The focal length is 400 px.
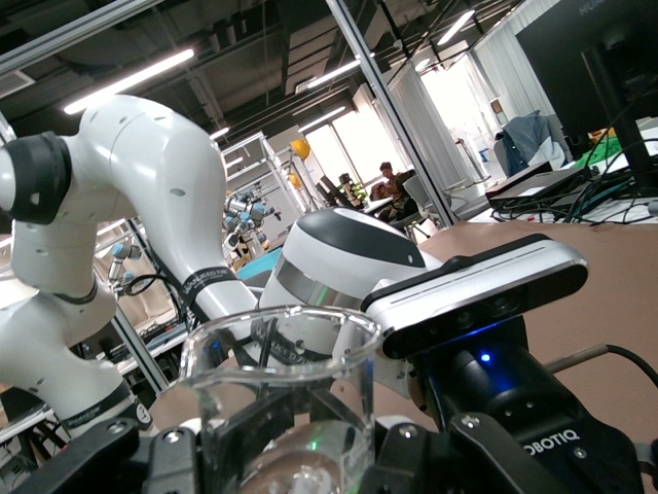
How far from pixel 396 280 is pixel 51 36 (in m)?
1.445

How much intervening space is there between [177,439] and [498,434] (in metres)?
0.084

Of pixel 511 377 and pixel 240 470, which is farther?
pixel 511 377

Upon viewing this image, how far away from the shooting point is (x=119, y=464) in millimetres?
99

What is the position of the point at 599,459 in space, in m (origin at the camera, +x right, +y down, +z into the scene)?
(0.115, 0.091, 0.169)

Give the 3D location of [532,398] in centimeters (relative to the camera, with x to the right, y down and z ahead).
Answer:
(10.0, 7.5, 19.7)

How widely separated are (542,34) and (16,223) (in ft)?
3.808

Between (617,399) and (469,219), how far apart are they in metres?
1.077

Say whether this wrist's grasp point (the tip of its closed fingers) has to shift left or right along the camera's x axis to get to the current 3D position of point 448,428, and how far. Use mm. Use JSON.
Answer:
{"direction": "right", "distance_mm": 42}

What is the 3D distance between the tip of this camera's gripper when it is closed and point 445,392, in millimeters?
103

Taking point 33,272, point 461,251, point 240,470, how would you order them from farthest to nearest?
1. point 461,251
2. point 33,272
3. point 240,470

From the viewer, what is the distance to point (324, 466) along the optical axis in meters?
0.097

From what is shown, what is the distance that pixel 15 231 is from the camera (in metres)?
0.541

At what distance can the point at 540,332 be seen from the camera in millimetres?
562

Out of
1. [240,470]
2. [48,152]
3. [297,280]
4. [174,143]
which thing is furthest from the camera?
[48,152]

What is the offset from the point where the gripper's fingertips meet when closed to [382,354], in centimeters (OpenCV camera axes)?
(4.0, -0.1, 5.7)

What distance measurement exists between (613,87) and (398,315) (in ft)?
2.927

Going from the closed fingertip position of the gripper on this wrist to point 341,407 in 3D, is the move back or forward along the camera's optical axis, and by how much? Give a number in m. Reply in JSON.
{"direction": "back", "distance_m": 0.059}

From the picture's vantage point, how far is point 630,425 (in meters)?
0.360

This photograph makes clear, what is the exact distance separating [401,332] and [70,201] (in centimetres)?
47.2

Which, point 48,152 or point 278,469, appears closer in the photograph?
point 278,469

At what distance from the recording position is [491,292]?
214mm

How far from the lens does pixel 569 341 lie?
51.3 centimetres

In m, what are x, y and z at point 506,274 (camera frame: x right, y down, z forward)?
(0.099, 0.014, 0.224)

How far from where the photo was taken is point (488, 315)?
218 mm

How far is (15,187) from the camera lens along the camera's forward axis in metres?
0.452

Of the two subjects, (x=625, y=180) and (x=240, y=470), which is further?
(x=625, y=180)
